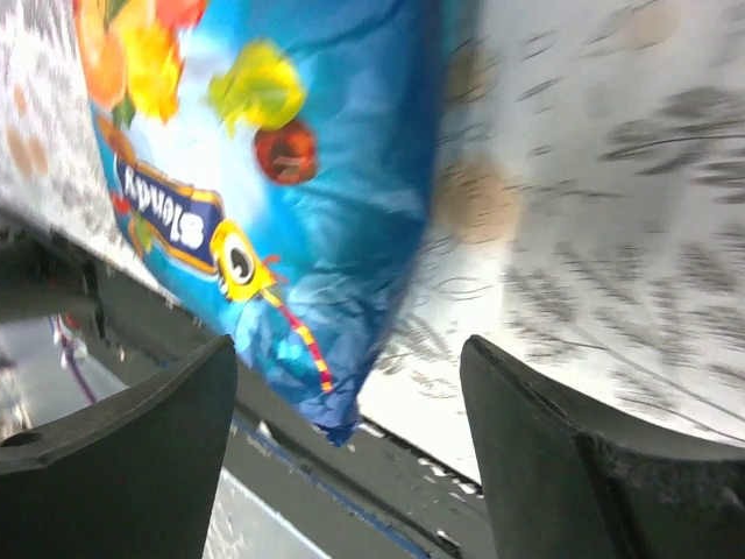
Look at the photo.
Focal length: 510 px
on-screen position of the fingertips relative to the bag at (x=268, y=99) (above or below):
below
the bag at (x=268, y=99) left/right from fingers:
left 24 mm
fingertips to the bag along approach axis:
56 mm
